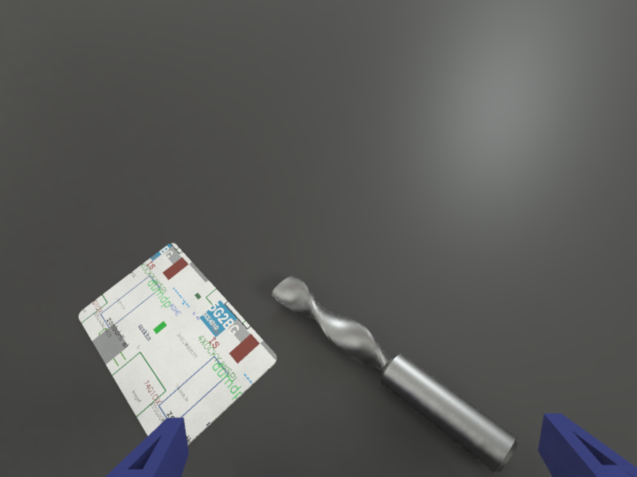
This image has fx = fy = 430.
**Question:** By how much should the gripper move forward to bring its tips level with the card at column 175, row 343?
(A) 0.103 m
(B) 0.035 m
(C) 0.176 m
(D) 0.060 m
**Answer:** (D)

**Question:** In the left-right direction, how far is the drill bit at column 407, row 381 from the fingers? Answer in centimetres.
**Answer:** Right by 1.7 cm.

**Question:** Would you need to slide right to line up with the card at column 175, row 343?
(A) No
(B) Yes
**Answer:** (A)

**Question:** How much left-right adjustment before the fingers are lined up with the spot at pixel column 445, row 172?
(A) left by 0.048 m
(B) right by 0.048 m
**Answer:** (B)

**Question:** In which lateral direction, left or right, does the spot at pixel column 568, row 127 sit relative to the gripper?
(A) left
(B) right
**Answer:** (B)

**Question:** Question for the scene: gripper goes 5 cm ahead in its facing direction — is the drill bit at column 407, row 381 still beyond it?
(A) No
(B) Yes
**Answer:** (A)

